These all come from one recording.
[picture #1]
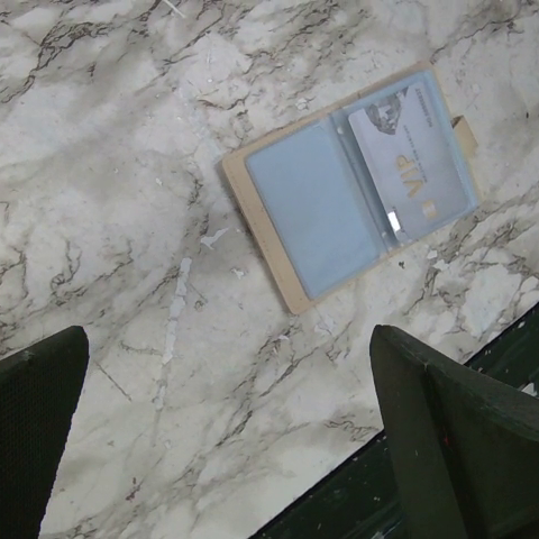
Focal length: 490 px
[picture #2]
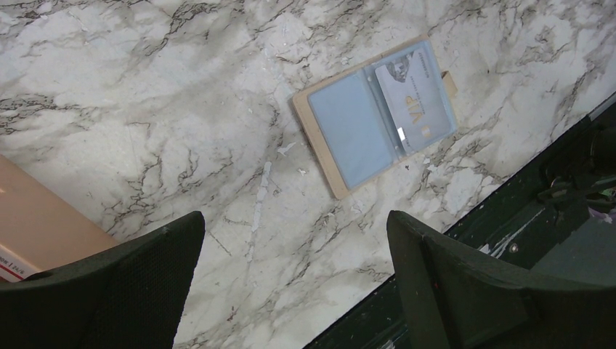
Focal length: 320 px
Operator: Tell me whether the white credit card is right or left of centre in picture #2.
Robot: Right.
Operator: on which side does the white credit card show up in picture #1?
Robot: Right.
